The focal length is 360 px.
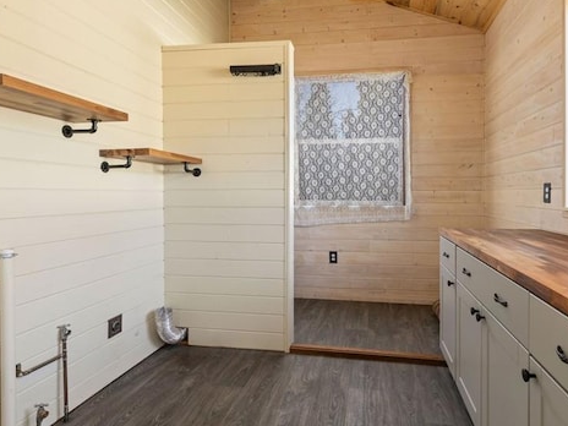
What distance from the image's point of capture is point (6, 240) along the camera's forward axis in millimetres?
1609

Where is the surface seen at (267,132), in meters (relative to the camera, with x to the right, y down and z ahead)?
(-0.11, -0.57, 2.52)

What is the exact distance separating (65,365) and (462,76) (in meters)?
3.73

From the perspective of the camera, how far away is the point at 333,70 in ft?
11.6

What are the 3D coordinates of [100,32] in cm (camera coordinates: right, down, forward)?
(-101, -101, 207)

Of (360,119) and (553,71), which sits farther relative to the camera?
(360,119)

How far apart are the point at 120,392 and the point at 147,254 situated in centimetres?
83

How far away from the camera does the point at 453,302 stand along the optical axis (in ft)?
6.38

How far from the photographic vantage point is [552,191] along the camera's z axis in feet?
6.23

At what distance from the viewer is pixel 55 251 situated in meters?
1.84

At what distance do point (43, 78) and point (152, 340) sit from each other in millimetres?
1764

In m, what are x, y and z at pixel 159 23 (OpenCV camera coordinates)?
(-0.89, -1.37, 2.63)

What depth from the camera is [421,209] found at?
11.2 ft

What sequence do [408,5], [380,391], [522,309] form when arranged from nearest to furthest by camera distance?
1. [522,309]
2. [380,391]
3. [408,5]

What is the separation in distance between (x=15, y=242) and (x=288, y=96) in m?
1.71

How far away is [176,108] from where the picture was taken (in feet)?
8.75

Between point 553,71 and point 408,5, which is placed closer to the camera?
point 553,71

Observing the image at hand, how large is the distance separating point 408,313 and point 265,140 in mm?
2052

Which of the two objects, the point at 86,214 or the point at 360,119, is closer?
the point at 86,214

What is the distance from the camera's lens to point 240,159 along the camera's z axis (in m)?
2.58

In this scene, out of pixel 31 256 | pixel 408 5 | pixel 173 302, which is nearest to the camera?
pixel 31 256

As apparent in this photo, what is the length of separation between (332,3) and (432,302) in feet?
10.5

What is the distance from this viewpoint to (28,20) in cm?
165
